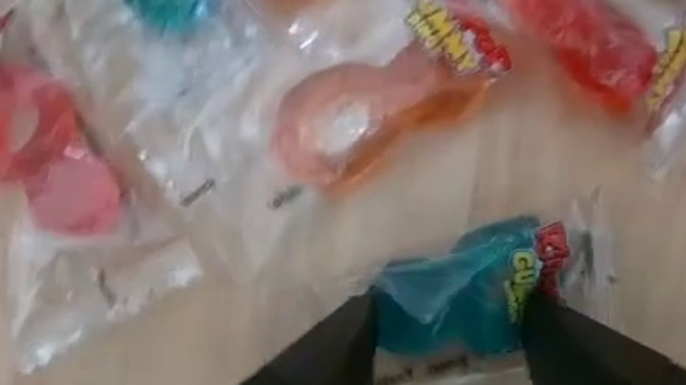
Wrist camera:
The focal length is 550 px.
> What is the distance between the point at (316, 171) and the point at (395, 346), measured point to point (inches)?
1.4 in
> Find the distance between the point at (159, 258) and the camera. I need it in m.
0.112 m
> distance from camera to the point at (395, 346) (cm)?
9.5 cm
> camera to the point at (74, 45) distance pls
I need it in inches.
4.6 in
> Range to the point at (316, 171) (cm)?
10.6 cm
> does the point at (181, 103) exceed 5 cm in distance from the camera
yes
